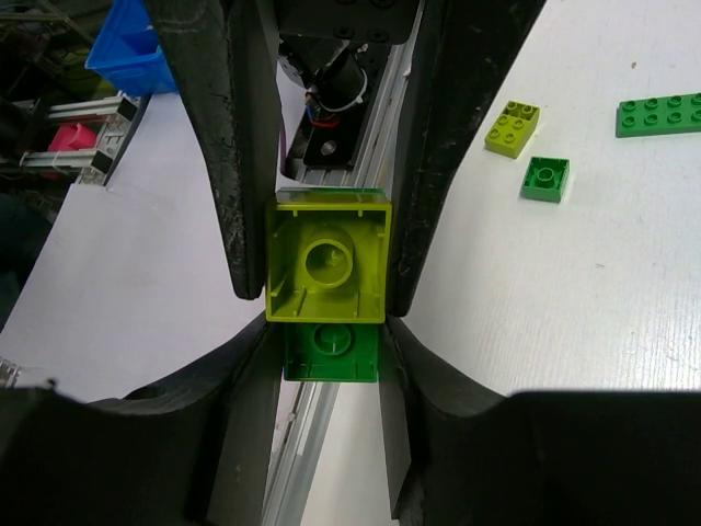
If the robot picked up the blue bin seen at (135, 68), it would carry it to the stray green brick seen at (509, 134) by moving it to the right in the frame.
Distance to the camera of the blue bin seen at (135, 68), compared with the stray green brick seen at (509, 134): farther.
